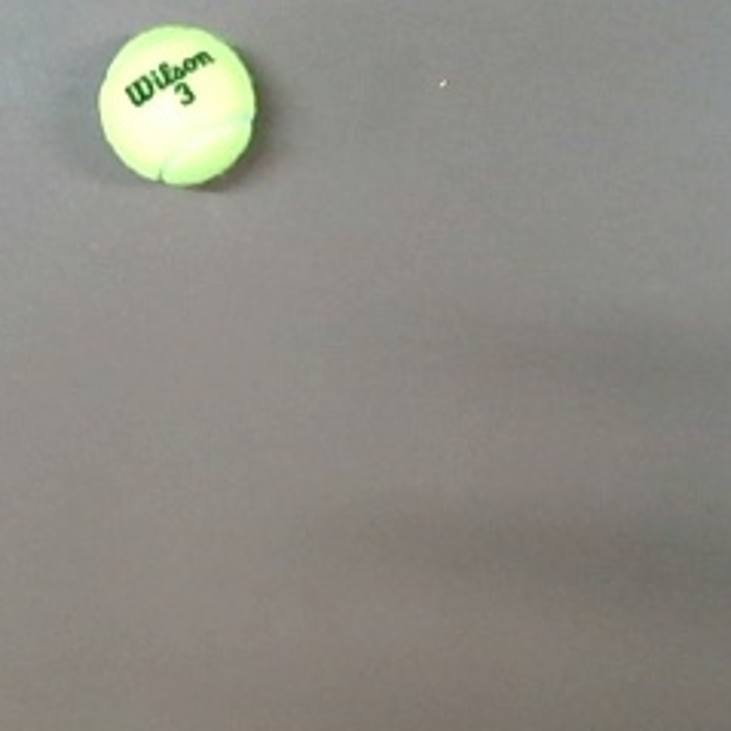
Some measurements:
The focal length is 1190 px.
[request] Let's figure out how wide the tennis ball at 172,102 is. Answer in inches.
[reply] I'd estimate 2.7 inches.
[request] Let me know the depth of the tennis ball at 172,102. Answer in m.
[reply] The tennis ball at 172,102 sits about 0.512 metres away.
